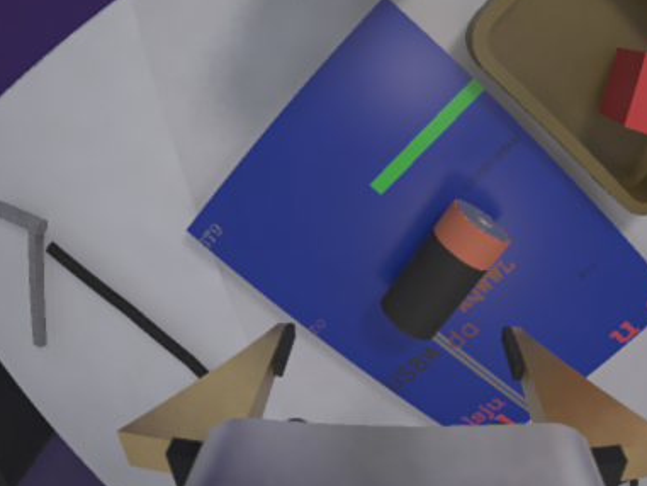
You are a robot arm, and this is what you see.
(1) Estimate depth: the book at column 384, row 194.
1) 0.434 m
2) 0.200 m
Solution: 2
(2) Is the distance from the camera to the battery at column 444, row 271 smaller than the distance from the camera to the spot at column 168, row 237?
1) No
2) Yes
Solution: 2
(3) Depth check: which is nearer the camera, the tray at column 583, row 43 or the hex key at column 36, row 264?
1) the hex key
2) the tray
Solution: 2
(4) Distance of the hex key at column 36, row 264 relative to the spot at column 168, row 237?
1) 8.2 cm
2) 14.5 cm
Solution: 1
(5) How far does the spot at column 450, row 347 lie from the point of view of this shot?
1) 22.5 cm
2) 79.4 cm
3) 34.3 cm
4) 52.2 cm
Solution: 1
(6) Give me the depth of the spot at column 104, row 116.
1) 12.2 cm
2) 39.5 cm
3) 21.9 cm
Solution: 3
